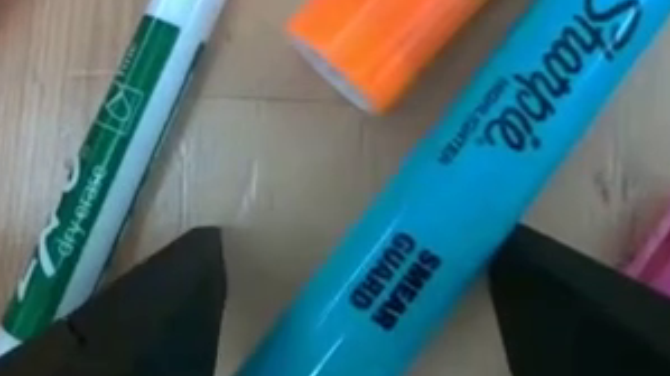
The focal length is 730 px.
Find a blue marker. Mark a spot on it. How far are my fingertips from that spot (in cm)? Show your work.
Where the fingertips would meet: at (363, 263), depth ≈ 11.0 cm
Blue marker: at (538, 108), depth ≈ 9.3 cm
Ahead = object depth - fingertip depth = 9.3 - 11.0 = -1.7 cm
Right of the fingertips ≈ 2.1 cm
Down from the fingertips ≈ -2.3 cm
Straight-line distance = √(ahead² + right² + down²) = √((-1.7)² + 2.1² + (-2.3)²) = 3.5 cm
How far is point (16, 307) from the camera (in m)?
0.101
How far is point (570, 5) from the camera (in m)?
0.095
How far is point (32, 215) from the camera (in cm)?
10.9
